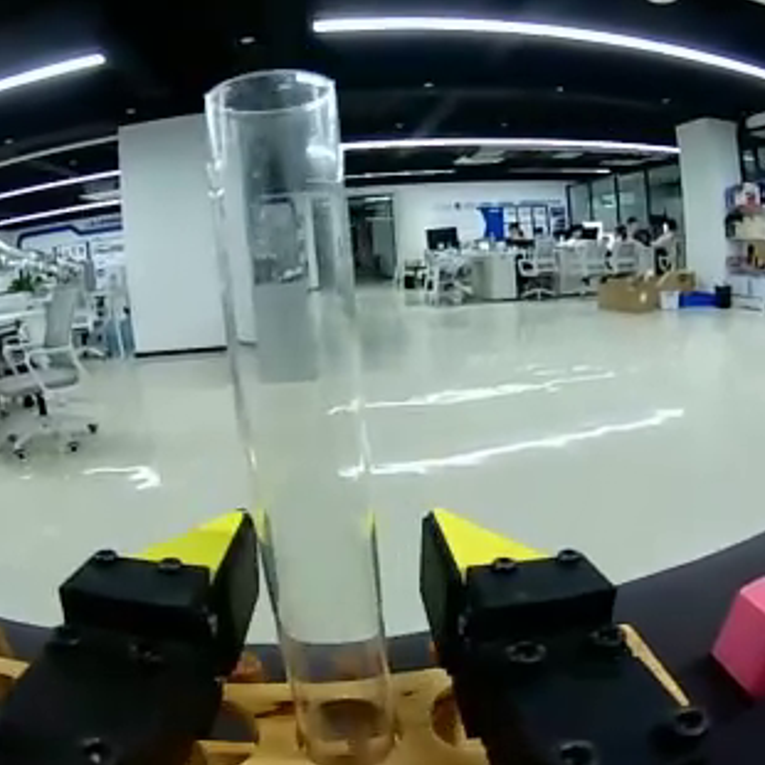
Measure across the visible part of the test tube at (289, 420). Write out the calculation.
True span ≈ 2.3 cm
Endpoints: (241, 426), (362, 413)
Span in the image = √((362 − 241)² + (426 − 413)²) = 122 px
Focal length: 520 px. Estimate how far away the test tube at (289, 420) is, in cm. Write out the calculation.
Depth = focal length × true span / span in the image = 520 × 2.3 / 122 = 9.8 cm
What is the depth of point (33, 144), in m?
4.402
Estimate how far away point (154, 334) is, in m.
4.774
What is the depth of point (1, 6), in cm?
225.5
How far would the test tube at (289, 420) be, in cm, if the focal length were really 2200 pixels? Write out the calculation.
Depth = focal length × true span / span in the image = 2200 × 2.3 / 122 = 41.5 cm
